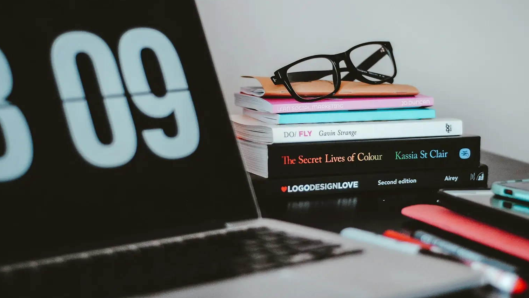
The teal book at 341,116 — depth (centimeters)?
88 cm
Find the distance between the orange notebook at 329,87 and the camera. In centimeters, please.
91 cm
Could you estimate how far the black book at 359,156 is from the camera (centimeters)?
86 cm
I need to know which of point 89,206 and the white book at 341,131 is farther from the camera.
the white book at 341,131
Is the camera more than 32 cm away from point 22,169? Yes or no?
yes
